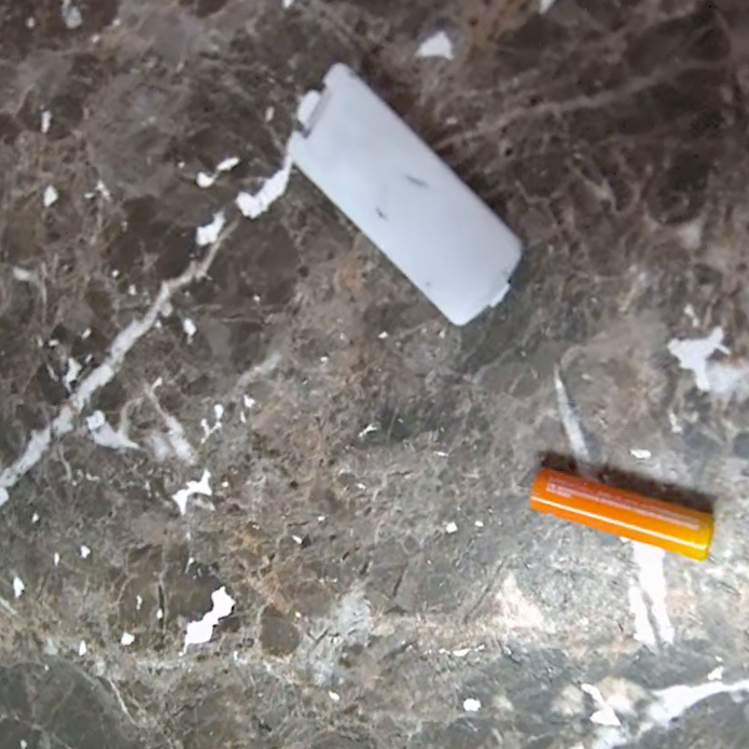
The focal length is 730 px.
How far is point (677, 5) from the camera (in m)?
0.15
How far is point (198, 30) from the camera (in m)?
0.19
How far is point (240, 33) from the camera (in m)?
0.18
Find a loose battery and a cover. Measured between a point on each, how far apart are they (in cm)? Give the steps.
Loose battery: at (621, 515), depth ≈ 17.1 cm
Cover: at (405, 194), depth ≈ 17.2 cm
Offset in the image plane ≈ 8.7 cm
Depth offset = 17.2 − 17.1 = 0.1 cm
Distance = √(offset in the image plane² + depth offset²) = √(8.7² + 0.1²) = 8.7 cm
